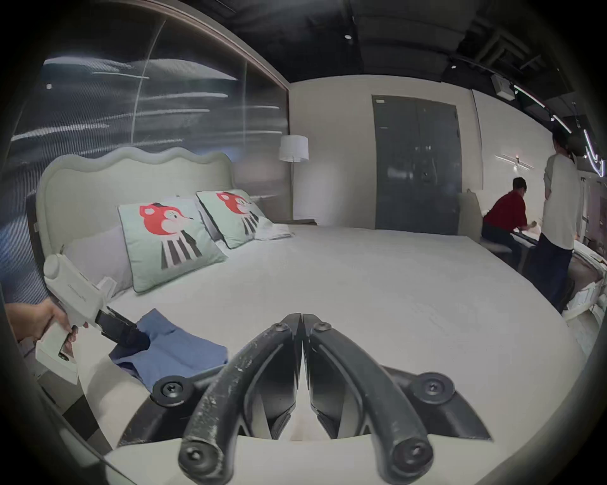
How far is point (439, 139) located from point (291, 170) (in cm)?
243.2

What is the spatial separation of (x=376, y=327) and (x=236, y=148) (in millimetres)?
1848

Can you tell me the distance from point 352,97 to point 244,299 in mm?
3066

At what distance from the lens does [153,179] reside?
2.501 feet

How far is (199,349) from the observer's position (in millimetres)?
281

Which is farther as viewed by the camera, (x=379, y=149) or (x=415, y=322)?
(x=379, y=149)

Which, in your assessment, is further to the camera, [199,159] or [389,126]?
[389,126]

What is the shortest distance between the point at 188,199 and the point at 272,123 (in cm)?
196.9

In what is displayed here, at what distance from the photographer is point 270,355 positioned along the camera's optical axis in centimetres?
6.8

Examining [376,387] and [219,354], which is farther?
[219,354]

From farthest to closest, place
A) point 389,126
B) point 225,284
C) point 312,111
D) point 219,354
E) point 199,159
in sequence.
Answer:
point 312,111 > point 389,126 > point 199,159 > point 225,284 > point 219,354

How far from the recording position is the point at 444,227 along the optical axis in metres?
2.252

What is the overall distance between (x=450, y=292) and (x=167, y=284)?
92.9 centimetres

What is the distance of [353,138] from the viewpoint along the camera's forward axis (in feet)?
7.663

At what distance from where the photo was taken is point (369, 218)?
2631 millimetres

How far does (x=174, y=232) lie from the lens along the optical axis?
0.577 metres

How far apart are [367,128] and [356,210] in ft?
4.264

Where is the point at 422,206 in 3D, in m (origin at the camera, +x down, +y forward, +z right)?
(-0.555, 2.295, 1.798)

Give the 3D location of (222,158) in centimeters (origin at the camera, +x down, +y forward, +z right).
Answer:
(-71.2, 130.9, -68.1)

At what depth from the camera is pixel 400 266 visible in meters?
0.616

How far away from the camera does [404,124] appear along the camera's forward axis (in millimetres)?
2008

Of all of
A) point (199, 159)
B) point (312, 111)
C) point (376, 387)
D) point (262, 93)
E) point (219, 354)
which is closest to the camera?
point (376, 387)

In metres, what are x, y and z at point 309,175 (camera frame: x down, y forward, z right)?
(-1.066, 2.699, 0.104)
